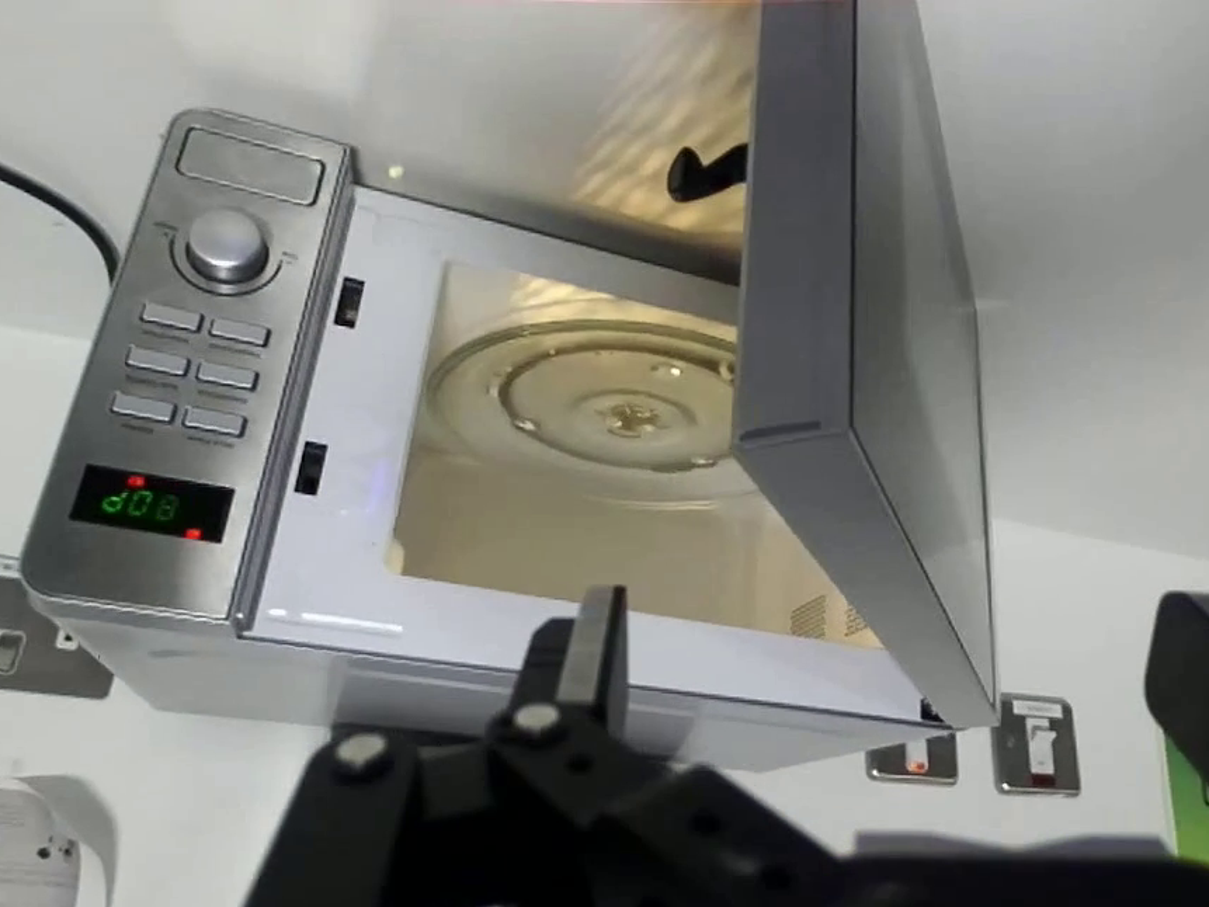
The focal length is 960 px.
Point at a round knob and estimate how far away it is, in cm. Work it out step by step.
Location: (225, 240)
Opposite edges: (226, 209), (226, 282)
Apparent span = 282 − 209 = 73 px
Actual span ≈ 3.4 cm
Depth = focal length × actual span ÷ apparent span = 960 × 3.4 ÷ 73 = 44.7 cm
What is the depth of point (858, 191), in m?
0.219
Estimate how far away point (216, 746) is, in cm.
64.5
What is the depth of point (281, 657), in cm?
43.6
